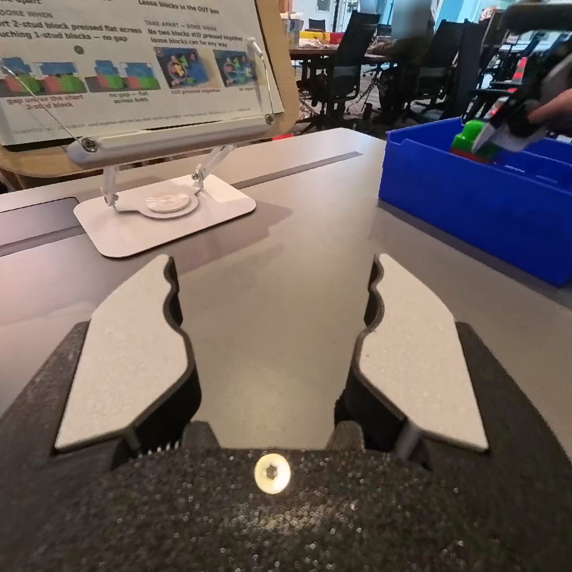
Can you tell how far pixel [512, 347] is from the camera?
0.277 meters
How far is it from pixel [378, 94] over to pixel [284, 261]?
5.310 meters
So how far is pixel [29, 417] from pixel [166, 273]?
0.057 meters
